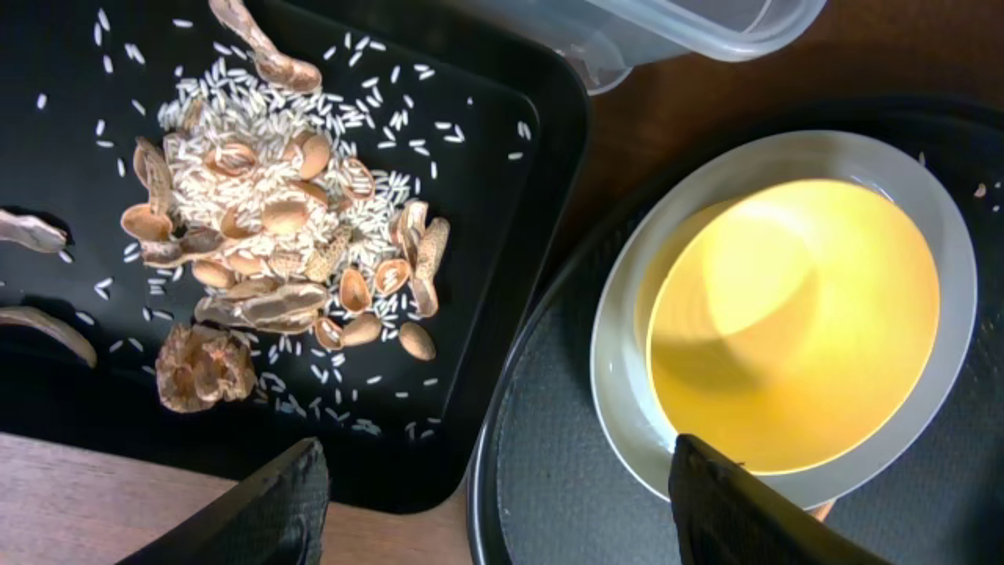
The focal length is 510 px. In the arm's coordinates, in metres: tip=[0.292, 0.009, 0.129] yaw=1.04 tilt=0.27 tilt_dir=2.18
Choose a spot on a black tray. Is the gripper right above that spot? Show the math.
Black tray: at (504, 80)
Spot straight below the gripper: (466, 294)
Gap right in the image ≈ 0.016 m
Gap up in the image ≈ 0.089 m
Image right, in the arm's axes = (cos(yaw), sin(yaw)) = (cos(1.04), sin(1.04)) = (0.506, 0.862)
Image up, in the arm's axes = (-sin(yaw), cos(yaw)) = (-0.862, 0.506)
Move = gap right × image right + gap up × image up = 0.016 × (0.506, 0.862) + 0.089 × (-0.862, 0.506) = (-0.069, 0.059) m
Target = tip + move = (0.292, 0.009) + (-0.069, 0.059) = (0.223, 0.068) m
Distance to move = √((-0.069)² + 0.059²) = 0.091 m
Lined up (within 0.02 m)? 0.091 ≥ 0.02, so no
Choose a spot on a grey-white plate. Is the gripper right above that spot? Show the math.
Grey-white plate: at (793, 156)
Spot straight below the gripper: (466, 294)
Gap right in the image ≈ 0.139 m
Gap up in the image ≈ 0.062 m
Image right, in the arm's axes = (cos(yaw), sin(yaw)) = (cos(1.04), sin(1.04)) = (0.506, 0.862)
Image up, in the arm's axes = (-sin(yaw), cos(yaw)) = (-0.862, 0.506)
Move = gap right × image right + gap up × image up = 0.139 × (0.506, 0.862) + 0.062 × (-0.862, 0.506) = (0.017, 0.151) m
Target = tip + move = (0.292, 0.009) + (0.017, 0.151) = (0.309, 0.160) m
Distance to move = √(0.017² + 0.151²) = 0.152 m
Lined up (within 0.02 m)? 0.152 ≥ 0.02, so no
